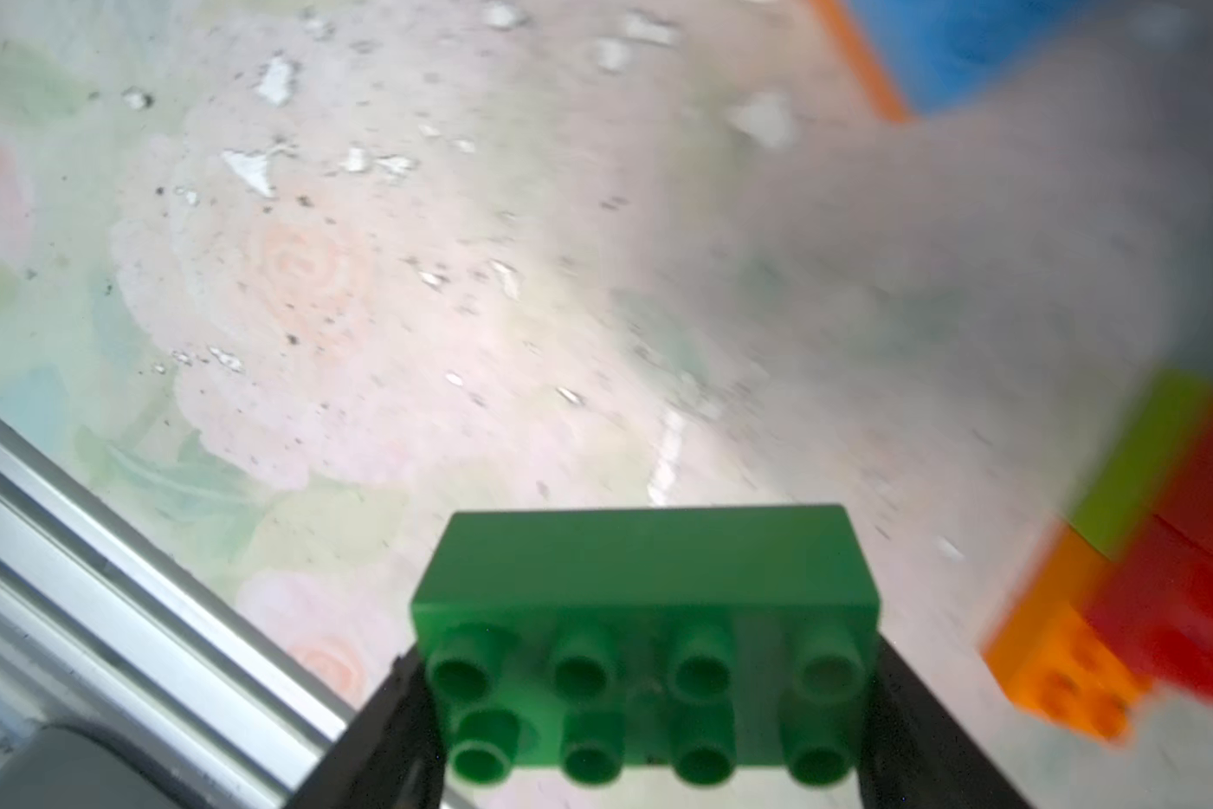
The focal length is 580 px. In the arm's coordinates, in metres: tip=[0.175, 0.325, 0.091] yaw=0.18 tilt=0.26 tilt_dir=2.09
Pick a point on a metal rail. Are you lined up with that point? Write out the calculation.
Metal rail: pixel (64, 507)
Where the gripper would land: (638, 657)
Gap right in the image ≈ -0.198 m
Gap up in the image ≈ -0.028 m, ignoring height (the point only appears above the landing spot because of the viewpoint)
Image right, in the arm's axes = (cos(yaw), sin(yaw)) = (cos(0.18), sin(0.18)) = (0.984, 0.179)
Image up, in the arm's axes = (-sin(yaw), cos(yaw)) = (-0.179, 0.984)
Move = gap right · image right + gap up · image up = -0.198 · (0.984, 0.179) + (-0.028) · (-0.179, 0.984) = (-0.190, -0.063) m
Target = tip + move = (0.175, 0.325) + (-0.190, -0.063) = (-0.015, 0.262) m
Length of the move = √((-0.190)² + (-0.063)²) = 0.200 m
Lined up (within 0.02 m)? 0.200 ≥ 0.02, so no
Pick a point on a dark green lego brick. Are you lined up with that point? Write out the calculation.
Dark green lego brick: pixel (648, 642)
Where the gripper would land: (638, 657)
Gap right in the image ≈ 0.002 m
Gap up in the image ≈ 0.016 m
Image right, in the arm's axes = (cos(yaw), sin(yaw)) = (cos(0.18), sin(0.18)) = (0.984, 0.179)
Image up, in the arm's axes = (-sin(yaw), cos(yaw)) = (-0.179, 0.984)
Move = gap right · image right + gap up · image up = 0.002 · (0.984, 0.179) + 0.016 · (-0.179, 0.984) = (-0.001, 0.016) m
Target = tip + move = (0.175, 0.325) + (-0.001, 0.016) = (0.174, 0.341) m
Length of the move = √((-0.001)² + 0.016²) = 0.016 m
Lined up (within 0.02 m)? 0.016 < 0.02, so yes
